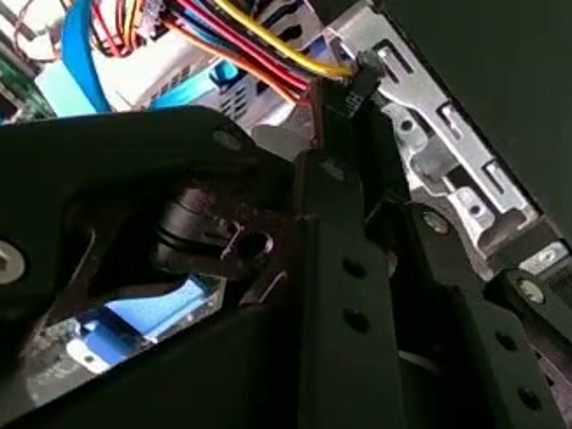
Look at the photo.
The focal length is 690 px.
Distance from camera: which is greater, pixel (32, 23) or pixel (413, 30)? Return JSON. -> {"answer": "pixel (32, 23)"}
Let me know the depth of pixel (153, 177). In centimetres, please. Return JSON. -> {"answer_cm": 9.9}
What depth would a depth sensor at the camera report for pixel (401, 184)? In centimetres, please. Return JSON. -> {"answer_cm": 13.6}
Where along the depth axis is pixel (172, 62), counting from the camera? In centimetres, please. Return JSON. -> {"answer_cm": 32.7}
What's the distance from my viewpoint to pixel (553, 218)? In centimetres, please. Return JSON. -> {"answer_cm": 18.9}
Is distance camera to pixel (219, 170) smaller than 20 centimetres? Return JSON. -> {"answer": true}
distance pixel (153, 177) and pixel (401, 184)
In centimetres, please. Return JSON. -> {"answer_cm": 5.6}
